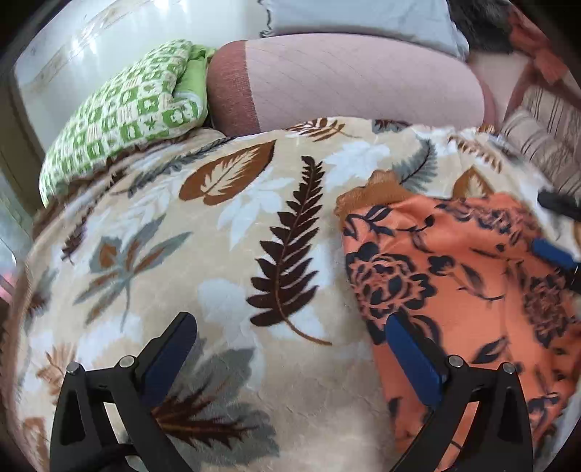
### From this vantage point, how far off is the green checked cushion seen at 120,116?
approx. 10.3 inches

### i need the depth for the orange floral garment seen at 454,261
approx. 4.9 inches

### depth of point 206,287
approx. 7.5 inches

